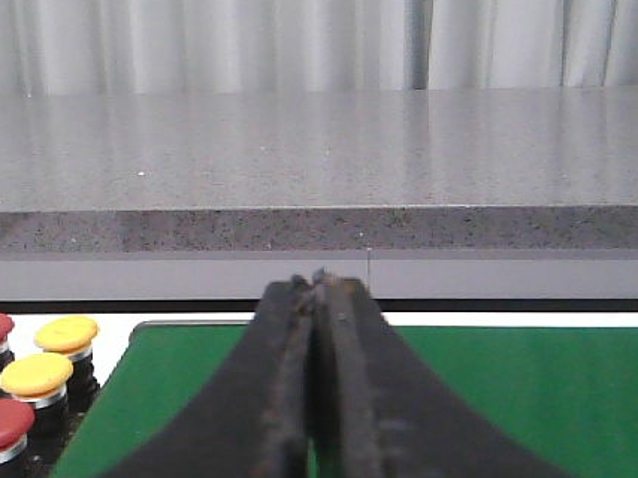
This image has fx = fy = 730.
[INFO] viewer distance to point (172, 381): 419 mm.
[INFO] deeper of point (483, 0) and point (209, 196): Point (483, 0).
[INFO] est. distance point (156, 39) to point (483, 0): 562 mm.
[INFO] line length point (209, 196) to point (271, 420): 586 mm.
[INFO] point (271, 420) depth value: 79 mm.
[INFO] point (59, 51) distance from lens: 1194 mm.
